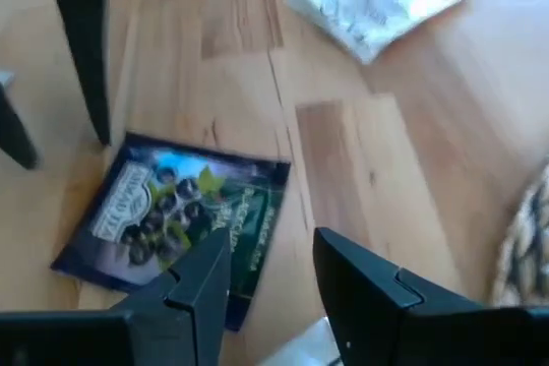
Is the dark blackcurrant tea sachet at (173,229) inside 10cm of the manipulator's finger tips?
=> Yep
